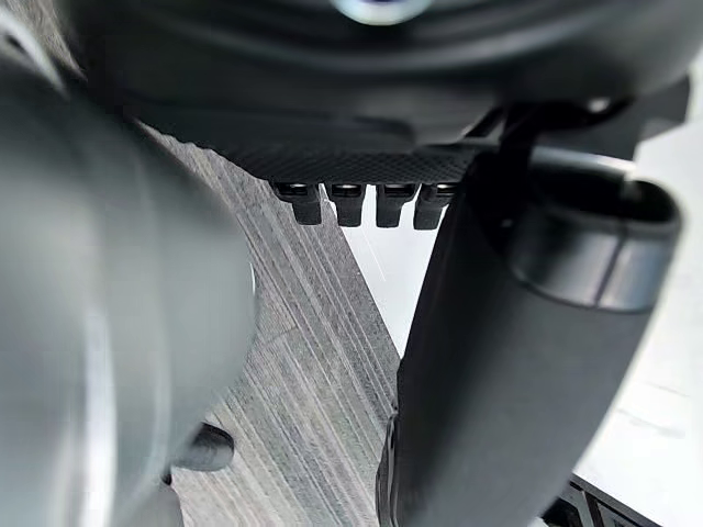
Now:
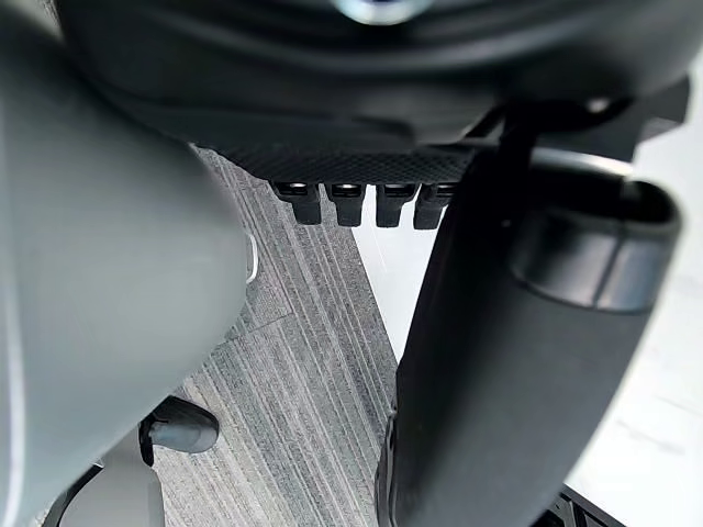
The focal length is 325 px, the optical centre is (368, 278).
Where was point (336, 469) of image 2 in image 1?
[352, 476]
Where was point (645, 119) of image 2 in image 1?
on the gripper
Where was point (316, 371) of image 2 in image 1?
[325, 381]
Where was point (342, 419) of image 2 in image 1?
[354, 426]
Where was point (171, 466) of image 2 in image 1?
[190, 485]
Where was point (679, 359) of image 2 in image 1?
[667, 347]
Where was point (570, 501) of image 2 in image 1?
[582, 490]
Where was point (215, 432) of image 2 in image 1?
[231, 449]
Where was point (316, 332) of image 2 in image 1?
[321, 343]
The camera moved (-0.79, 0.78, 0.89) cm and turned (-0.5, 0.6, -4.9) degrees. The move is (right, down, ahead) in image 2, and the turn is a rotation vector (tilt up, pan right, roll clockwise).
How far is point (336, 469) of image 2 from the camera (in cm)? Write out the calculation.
Match in image 1: (352, 476)
Lens distortion: small
Corrected for the turn = (352, 476) rotated by (0.5, -0.6, 4.9) degrees = (332, 470)
Parallax in x = 332 - 336 = -4 px, too small to triangulate
Estimated depth ≈ 60.6 cm
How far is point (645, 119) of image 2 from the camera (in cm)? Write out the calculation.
Match in image 1: it moves with the camera, so can't triangulate
Estimated depth ≈ 5.2 cm
